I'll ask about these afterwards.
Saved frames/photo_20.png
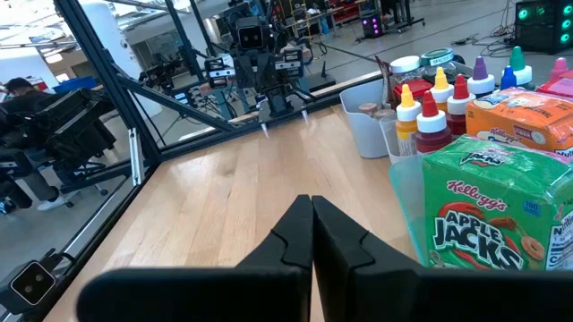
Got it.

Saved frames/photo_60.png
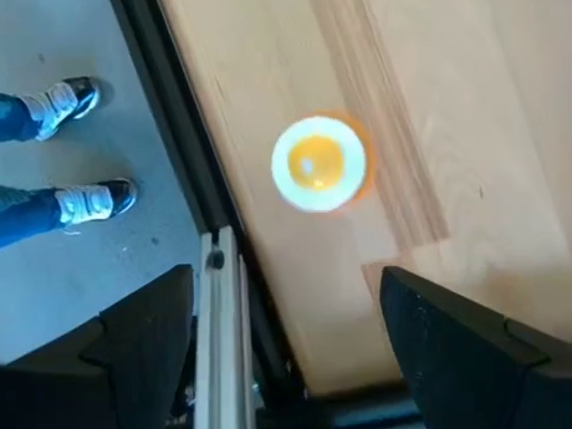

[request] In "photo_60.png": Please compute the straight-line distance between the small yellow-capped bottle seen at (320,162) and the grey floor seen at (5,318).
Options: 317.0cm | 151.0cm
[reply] 151.0cm
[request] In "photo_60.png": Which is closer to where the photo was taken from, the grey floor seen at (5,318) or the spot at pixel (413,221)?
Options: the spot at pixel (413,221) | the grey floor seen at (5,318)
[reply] the spot at pixel (413,221)
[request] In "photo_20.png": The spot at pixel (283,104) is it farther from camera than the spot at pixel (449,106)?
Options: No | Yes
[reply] Yes
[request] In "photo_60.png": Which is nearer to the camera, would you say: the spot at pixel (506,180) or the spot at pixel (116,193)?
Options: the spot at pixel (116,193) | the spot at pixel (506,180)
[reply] the spot at pixel (506,180)
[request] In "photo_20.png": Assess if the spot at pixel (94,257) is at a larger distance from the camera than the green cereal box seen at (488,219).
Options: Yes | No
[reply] Yes
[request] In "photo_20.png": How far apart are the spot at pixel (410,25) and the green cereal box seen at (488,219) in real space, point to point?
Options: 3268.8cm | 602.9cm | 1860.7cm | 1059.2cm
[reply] 602.9cm
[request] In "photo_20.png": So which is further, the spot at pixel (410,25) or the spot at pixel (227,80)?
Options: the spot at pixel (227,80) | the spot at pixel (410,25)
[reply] the spot at pixel (410,25)
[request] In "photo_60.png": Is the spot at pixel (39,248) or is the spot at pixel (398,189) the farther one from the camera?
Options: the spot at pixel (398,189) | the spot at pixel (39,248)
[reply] the spot at pixel (39,248)
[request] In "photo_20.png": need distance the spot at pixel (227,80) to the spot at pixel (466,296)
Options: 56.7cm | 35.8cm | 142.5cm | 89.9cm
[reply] 56.7cm
